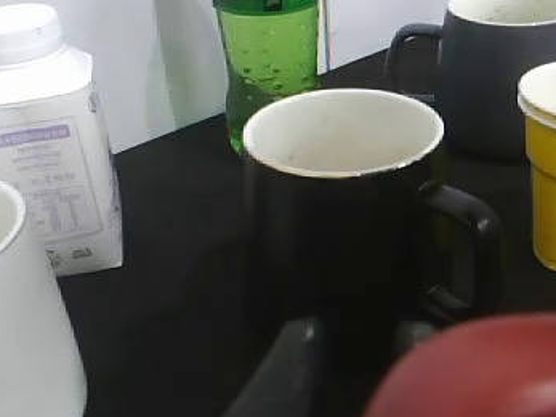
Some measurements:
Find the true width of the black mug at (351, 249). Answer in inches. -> Approximately 3.8 inches.
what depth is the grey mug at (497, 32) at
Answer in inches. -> Approximately 17.3 inches.
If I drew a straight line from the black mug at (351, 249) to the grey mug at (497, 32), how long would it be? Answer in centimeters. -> Approximately 20.0 centimeters.
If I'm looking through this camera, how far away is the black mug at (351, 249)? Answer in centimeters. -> Approximately 29.1 centimeters.
